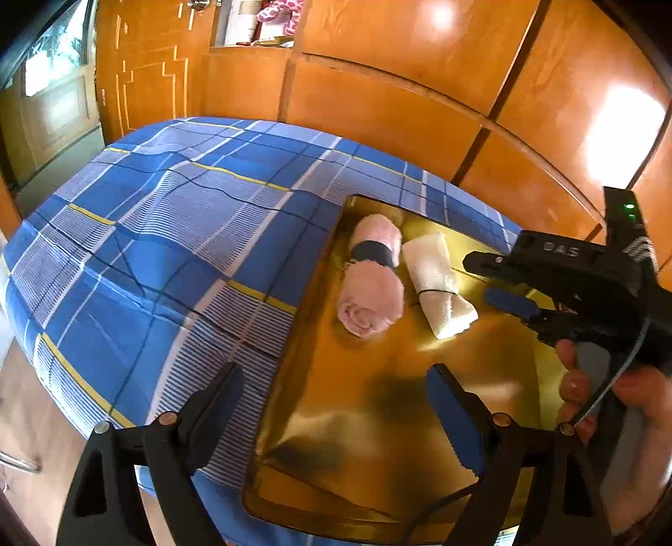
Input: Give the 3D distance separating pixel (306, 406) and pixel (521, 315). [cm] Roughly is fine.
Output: 19
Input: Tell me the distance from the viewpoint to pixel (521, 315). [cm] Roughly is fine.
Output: 18
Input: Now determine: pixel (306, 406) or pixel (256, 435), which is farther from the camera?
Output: pixel (306, 406)
